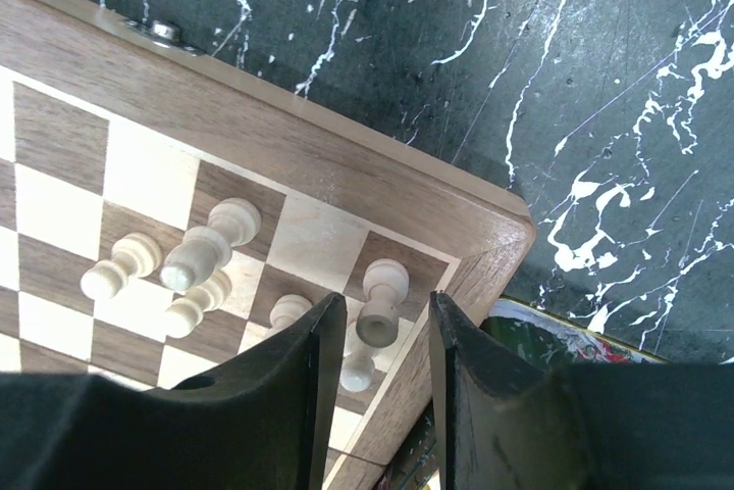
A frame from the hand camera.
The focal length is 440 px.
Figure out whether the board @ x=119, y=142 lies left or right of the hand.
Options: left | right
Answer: left
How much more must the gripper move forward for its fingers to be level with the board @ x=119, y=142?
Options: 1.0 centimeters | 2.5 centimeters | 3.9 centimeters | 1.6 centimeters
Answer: 3.9 centimeters
